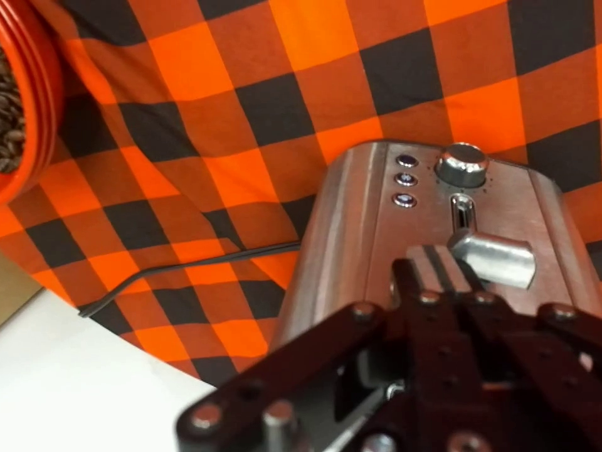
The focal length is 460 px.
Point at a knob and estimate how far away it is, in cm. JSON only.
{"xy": [461, 166], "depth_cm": 23.4}
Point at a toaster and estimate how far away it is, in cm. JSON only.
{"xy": [348, 232], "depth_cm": 20.5}
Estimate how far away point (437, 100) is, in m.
0.269
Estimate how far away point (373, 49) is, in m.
0.260
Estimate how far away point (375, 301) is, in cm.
17.0
